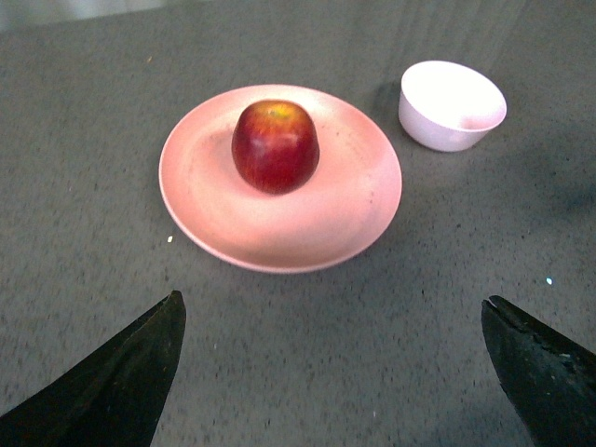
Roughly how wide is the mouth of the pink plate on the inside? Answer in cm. 21.5
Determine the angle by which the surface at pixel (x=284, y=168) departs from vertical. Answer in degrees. 21
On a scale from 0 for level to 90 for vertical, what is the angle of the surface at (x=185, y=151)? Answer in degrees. 47
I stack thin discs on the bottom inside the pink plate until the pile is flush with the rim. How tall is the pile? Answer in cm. 2.5
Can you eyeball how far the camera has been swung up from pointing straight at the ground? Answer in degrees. 35
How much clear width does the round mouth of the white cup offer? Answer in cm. 11.4
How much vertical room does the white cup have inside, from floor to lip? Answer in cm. 3.9
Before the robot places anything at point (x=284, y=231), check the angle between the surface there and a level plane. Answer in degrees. 2
